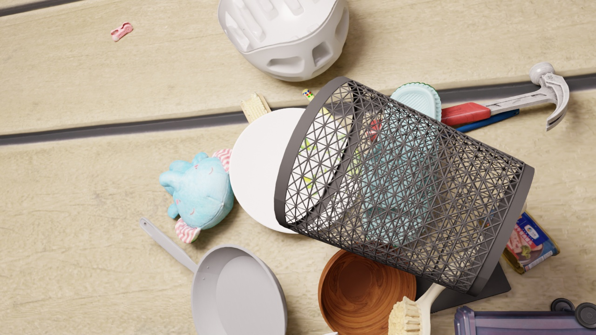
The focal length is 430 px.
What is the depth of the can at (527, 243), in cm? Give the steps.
Edges: (521, 214), (557, 254)
Actual size across the view ≈ 7.8 cm
Size in the image = sqrt((557 - 521)^2 + (254 - 214)^2) = 54 px
Depth = focal length * actual size / size in the image = 430 * 7.8 / 54 = 62.1 cm
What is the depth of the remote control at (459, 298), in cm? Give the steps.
Edges: (415, 297), (508, 281)
Actual size across the view ≈ 13.9 cm
Size in the image = sqrt((508 - 415)^2 + (297 - 281)^2) = 94 px
Depth = focal length * actual size / size in the image = 430 * 13.9 / 94 = 63.6 cm
